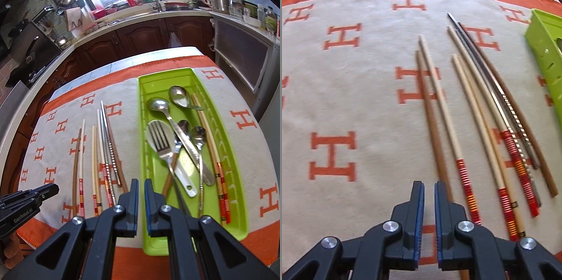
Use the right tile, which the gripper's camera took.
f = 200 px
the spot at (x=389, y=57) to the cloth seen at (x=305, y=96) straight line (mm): 101
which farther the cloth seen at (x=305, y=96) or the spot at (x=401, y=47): spot at (x=401, y=47)
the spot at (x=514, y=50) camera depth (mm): 229
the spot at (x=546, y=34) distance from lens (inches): 7.5
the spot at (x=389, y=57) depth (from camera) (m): 0.206
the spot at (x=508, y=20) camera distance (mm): 250
